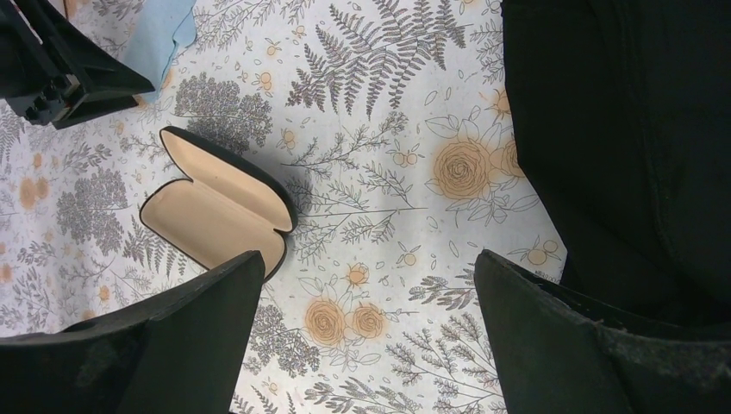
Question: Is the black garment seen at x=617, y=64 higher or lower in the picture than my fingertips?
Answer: Higher

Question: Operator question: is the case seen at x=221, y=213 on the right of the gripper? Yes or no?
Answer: No

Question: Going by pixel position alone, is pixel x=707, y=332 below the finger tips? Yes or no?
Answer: Yes

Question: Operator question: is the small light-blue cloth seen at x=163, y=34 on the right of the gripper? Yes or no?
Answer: No

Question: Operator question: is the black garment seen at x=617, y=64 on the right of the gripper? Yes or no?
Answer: Yes

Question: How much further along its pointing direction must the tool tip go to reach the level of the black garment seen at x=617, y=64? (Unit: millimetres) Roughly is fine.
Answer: 116 millimeters

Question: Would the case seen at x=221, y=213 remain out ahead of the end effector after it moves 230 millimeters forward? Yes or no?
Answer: No

